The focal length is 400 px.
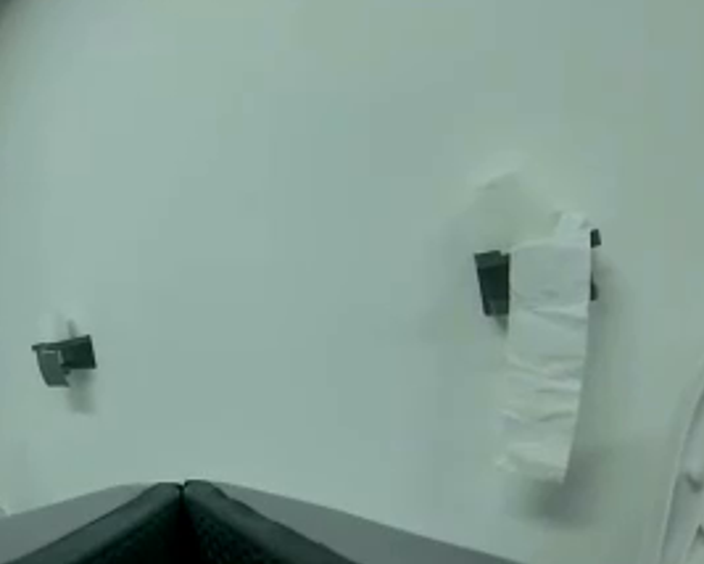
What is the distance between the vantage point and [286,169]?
762 millimetres

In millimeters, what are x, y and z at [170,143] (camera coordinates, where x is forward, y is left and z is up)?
(830, 398, 331)

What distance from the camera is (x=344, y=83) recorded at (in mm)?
720

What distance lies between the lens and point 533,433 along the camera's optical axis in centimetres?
59.1

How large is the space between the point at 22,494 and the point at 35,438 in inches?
15.57

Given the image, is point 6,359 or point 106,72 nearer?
point 106,72

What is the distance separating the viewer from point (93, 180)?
0.905 m

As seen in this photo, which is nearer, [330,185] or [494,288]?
[494,288]

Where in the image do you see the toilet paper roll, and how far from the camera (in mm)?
(549,328), 565 mm

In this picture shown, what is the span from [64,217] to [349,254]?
2.812ft

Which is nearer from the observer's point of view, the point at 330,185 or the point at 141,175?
the point at 330,185

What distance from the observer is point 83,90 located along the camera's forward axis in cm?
90.0

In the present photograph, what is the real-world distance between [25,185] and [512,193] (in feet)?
4.485

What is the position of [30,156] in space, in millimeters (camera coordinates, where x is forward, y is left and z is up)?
(986, 1015, 445)

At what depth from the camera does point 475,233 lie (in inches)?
27.04

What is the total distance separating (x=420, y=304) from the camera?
71.7 cm

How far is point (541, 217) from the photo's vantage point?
65.7cm

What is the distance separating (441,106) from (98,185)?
0.845 metres
